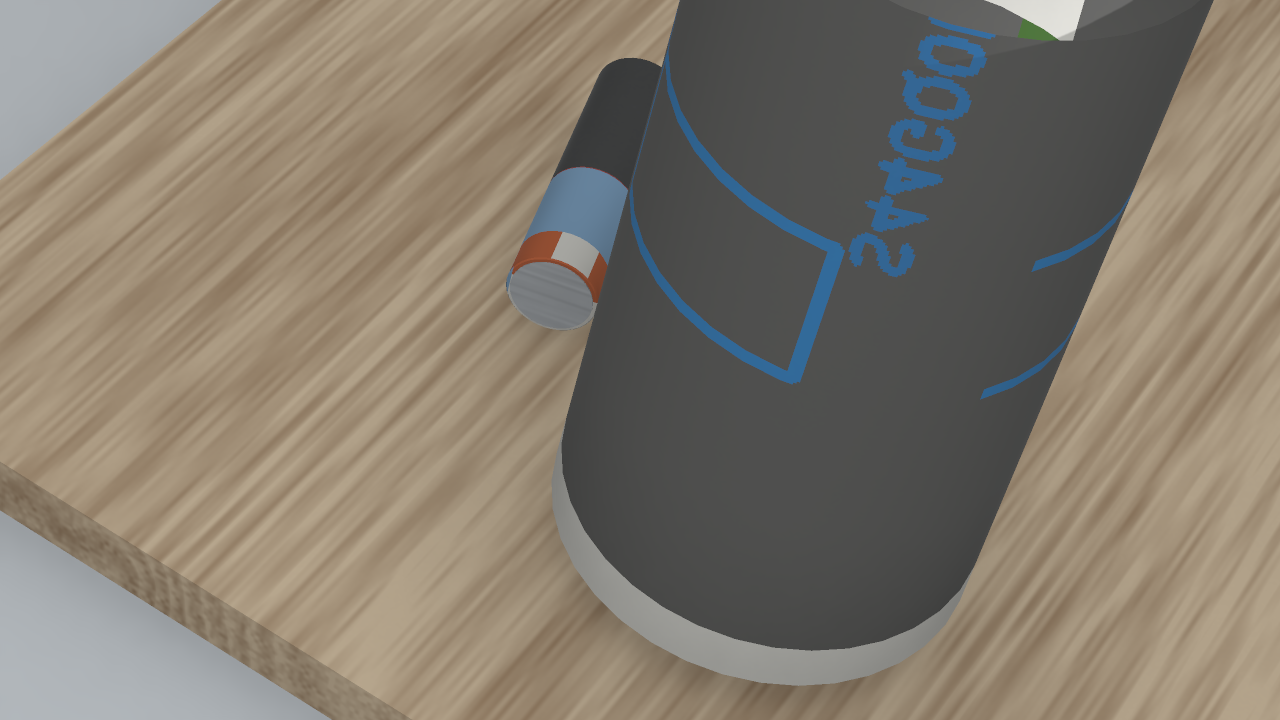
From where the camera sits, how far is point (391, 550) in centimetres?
46.7

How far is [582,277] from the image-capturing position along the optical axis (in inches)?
19.40

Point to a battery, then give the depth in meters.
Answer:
(584,202), 0.501 meters

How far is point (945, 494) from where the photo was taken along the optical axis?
433 mm

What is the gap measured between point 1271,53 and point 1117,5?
215 mm

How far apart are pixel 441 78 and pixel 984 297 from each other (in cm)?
15.6

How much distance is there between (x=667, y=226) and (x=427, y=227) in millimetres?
102

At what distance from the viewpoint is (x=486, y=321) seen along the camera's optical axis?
19.71 inches

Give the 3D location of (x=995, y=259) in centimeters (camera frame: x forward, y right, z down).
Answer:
(39.9, 4.2, -1.2)

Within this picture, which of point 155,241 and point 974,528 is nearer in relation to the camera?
point 974,528

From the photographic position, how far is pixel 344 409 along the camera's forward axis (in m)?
0.48

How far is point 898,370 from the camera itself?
16.18 inches

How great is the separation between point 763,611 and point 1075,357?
97 millimetres

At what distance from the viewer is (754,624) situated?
1.467 ft

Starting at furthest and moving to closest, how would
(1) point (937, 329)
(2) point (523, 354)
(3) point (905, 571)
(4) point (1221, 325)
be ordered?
(4) point (1221, 325) > (2) point (523, 354) > (3) point (905, 571) > (1) point (937, 329)

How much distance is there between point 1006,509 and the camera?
495 millimetres

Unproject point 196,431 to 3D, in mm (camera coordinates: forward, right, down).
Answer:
(475, -63, 10)
